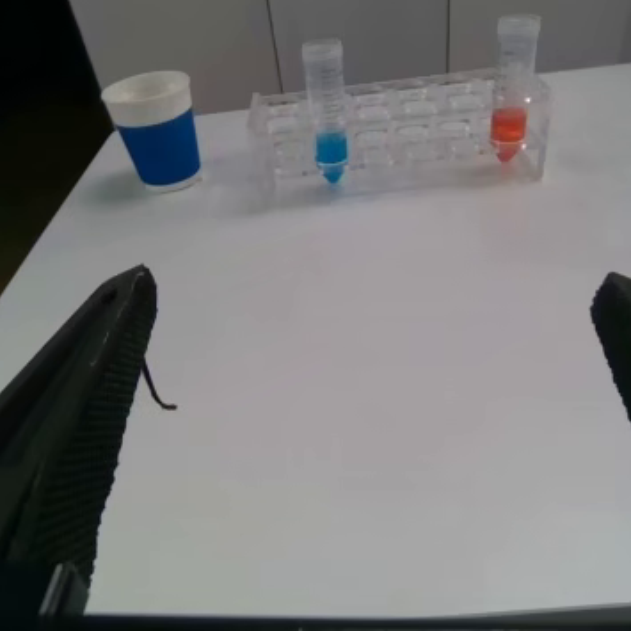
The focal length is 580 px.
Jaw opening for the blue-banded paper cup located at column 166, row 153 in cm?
6.3 cm
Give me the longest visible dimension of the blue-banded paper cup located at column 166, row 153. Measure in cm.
10.9 cm
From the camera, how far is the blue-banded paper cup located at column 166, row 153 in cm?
51.2 cm
